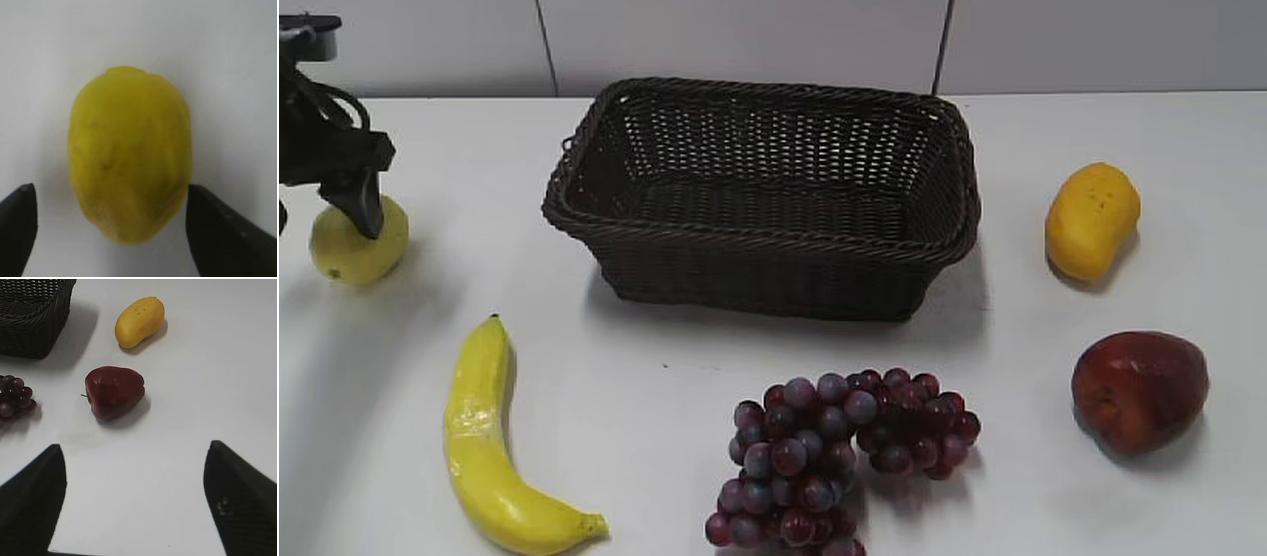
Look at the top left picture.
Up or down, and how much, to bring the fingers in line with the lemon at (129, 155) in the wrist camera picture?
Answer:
up: 29 millimeters
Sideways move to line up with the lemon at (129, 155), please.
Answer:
right: 6 millimeters
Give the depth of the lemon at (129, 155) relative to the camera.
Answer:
101 millimeters
